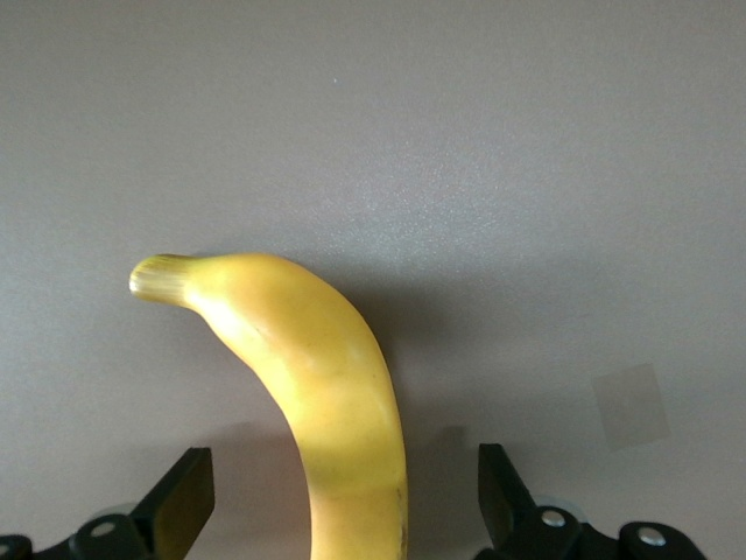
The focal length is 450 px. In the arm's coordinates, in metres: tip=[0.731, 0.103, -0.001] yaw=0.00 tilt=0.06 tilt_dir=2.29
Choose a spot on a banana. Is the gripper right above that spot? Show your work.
Banana: at (294, 329)
Spot straight below the gripper: (348, 456)
Offset right in the picture: about -0.014 m
Offset up in the picture: about 0.050 m
Picture right, in the arm's axes = (cos(yaw), sin(yaw)) = (cos(0.00), sin(0.00)) = (1.000, 0.000)
Picture up, in the arm's axes = (-sin(yaw), cos(yaw)) = (0.000, 1.000)
Move = offset right * picture right + offset up * picture up = -0.014 * (1.000, 0.000) + 0.050 * (0.000, 1.000) = (-0.014, 0.050) m
Goal = tip + move = (0.731, 0.103) + (-0.014, 0.050) = (0.717, 0.153) m
Distance to move = sqrt((-0.014)^2 + 0.050^2) = 0.052 m
Lined up (within 0.02 m)? 0.052 >= 0.02, so no
